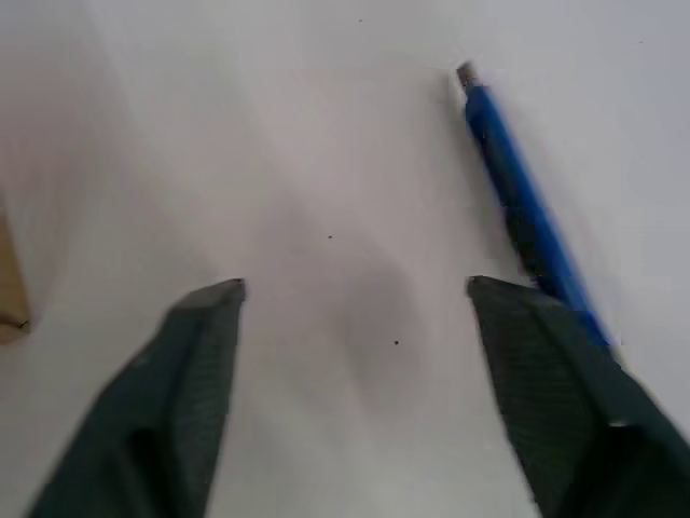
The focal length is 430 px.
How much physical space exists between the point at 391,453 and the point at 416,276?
0.165ft

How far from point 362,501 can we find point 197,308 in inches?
2.54

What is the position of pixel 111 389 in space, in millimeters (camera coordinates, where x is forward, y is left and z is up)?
(60, 33, -19)

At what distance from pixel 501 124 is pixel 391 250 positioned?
0.174 feet

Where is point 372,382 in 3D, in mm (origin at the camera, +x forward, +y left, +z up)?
(117, -9, -34)

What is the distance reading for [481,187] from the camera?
13.9 cm

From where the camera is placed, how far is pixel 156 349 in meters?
0.066

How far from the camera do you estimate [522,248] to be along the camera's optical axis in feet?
0.419

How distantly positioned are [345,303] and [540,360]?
0.065 metres

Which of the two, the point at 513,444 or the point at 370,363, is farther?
the point at 370,363

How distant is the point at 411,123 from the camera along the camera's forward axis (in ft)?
0.478

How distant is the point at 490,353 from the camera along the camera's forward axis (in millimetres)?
91

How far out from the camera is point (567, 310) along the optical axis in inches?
2.88

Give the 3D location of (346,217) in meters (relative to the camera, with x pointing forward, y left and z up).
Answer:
(0.136, -0.003, 0.013)

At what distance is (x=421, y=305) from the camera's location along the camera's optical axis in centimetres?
12.6

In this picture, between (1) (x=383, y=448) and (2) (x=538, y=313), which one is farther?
(1) (x=383, y=448)

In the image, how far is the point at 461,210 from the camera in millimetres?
137

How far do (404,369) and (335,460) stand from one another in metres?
0.030

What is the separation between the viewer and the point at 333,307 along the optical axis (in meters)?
0.126

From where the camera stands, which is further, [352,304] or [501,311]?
[352,304]

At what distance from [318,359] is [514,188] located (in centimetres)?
7.8
